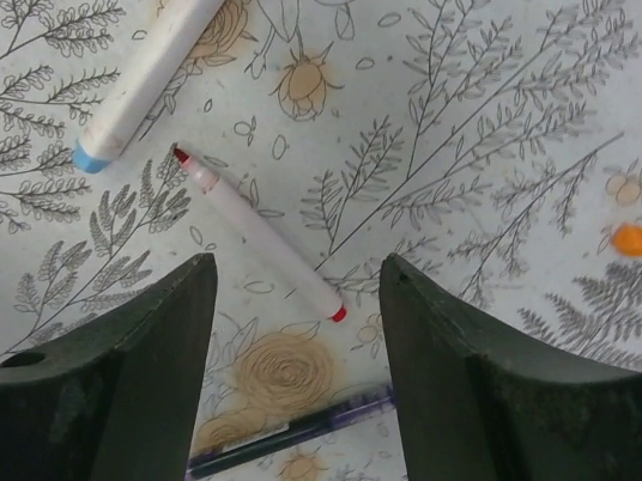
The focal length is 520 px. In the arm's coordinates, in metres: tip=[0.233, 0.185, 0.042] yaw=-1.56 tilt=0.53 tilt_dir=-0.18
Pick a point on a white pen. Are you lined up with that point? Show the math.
White pen: pixel (223, 196)
Where the gripper would land: (283, 211)
Error right in the image ≈ -0.021 m
Error up in the image ≈ 0.009 m
Image right, in the arm's axes = (cos(yaw), sin(yaw)) = (cos(-1.56), sin(-1.56)) = (0.011, -1.000)
Image up, in the arm's axes = (-sin(yaw), cos(yaw)) = (1.000, 0.011)
Move = error right × image right + error up × image up = -0.021 × (0.011, -1.000) + 0.009 × (1.000, 0.011) = (0.009, 0.021) m
Goal = tip + move = (0.233, 0.185) + (0.009, 0.021) = (0.242, 0.206) m
Distance to move = √(0.009² + 0.021²) = 0.023 m
Lined up (within 0.02 m)? 0.023 ≥ 0.02, so no
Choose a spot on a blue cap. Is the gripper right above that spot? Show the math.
Blue cap: pixel (89, 164)
Where the gripper would land: (283, 211)
Error right in the image ≈ -0.061 m
Error up in the image ≈ 0.024 m
Image right, in the arm's axes = (cos(yaw), sin(yaw)) = (cos(-1.56), sin(-1.56)) = (0.011, -1.000)
Image up, in the arm's axes = (-sin(yaw), cos(yaw)) = (1.000, 0.011)
Move = error right × image right + error up × image up = -0.061 × (0.011, -1.000) + 0.024 × (1.000, 0.011) = (0.023, 0.061) m
Goal = tip + move = (0.233, 0.185) + (0.023, 0.061) = (0.256, 0.246) m
Distance to move = √(0.023² + 0.061²) = 0.065 m
Lined up (within 0.02 m)? 0.065 ≥ 0.02, so no
